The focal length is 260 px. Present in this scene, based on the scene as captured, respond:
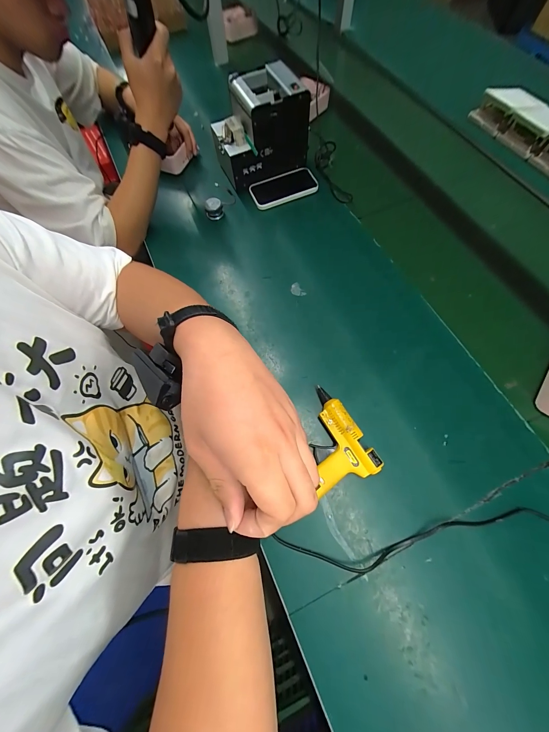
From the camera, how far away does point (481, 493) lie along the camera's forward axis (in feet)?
1.217

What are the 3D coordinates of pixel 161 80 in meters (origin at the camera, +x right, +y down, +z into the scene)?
(-0.195, -0.492, 0.448)

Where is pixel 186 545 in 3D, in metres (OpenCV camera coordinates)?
(-0.068, 0.138, 0.200)

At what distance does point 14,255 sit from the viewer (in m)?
0.239

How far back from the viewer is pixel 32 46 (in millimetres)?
441

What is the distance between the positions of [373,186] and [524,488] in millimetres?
735

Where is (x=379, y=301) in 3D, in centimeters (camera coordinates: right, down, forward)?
(23.4, -14.3, 57.9)

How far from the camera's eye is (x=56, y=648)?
177mm

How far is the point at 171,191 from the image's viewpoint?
63.5 cm

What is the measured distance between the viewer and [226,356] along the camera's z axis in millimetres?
202

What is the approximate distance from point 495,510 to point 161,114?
83.6 cm

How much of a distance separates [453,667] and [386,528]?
155mm

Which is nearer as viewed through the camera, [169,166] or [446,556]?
[446,556]

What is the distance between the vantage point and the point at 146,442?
1.140ft

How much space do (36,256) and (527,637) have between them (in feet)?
2.319

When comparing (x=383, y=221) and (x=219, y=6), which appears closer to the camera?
(x=383, y=221)

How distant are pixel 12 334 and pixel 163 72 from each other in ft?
1.760

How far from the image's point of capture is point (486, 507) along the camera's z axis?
0.364 metres

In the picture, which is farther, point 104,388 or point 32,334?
point 104,388

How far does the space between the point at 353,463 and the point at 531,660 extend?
0.299 metres

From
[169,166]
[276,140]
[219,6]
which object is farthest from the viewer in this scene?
[219,6]

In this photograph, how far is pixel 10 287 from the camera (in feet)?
0.735

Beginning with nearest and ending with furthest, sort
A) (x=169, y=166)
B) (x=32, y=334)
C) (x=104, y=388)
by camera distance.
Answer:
(x=32, y=334) < (x=104, y=388) < (x=169, y=166)
